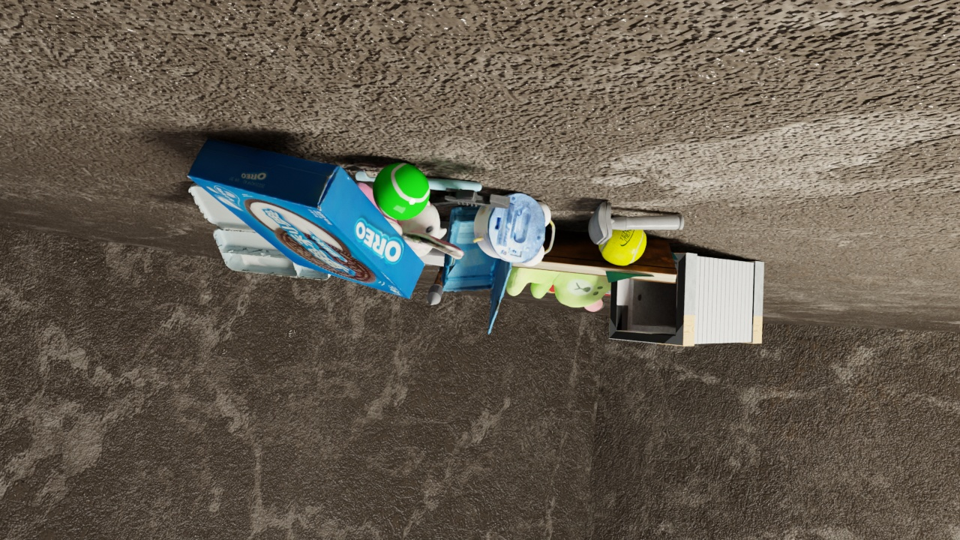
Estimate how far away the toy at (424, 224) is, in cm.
92.5
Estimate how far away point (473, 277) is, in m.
0.99
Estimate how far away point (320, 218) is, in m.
0.80
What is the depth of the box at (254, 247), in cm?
111.0
